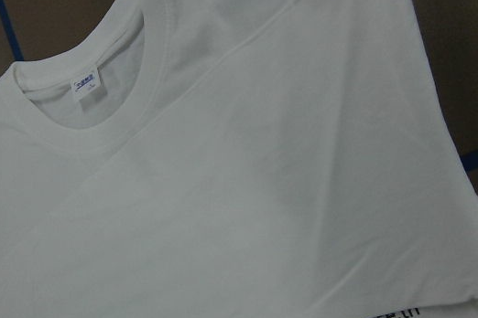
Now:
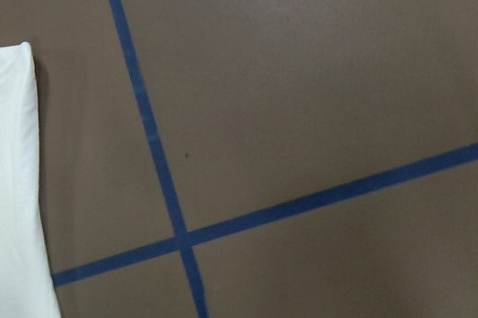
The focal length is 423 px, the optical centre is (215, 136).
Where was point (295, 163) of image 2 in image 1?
out of view
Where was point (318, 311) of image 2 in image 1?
out of view
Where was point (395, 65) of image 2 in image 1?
out of view
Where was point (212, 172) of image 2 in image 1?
out of view
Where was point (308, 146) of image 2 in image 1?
out of view
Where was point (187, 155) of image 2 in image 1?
out of view
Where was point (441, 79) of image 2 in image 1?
out of view
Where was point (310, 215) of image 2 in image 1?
out of view
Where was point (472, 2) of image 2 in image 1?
out of view
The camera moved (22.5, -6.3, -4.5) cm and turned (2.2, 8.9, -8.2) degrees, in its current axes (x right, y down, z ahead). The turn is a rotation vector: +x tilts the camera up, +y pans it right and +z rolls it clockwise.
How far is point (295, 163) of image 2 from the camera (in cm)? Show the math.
Same point in image 1: out of view, so can't triangulate
Depth by eye ≈ 28.3 cm
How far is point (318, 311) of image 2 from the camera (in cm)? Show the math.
Same point in image 1: out of view, so can't triangulate
Depth by eye ≈ 27.0 cm
